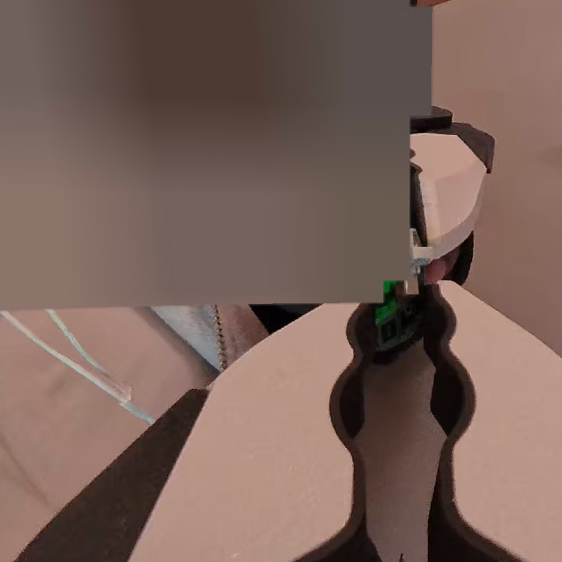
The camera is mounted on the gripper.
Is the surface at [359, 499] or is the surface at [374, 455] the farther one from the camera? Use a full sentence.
Checking the surface at [359, 499] against the surface at [374, 455], the farther from the camera turns out to be the surface at [374, 455].

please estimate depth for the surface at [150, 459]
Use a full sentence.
The distance from the camera to the surface at [150, 459] is 85 mm.

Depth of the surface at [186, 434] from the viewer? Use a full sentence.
As far as I can tell, the surface at [186, 434] is 89 mm from the camera.

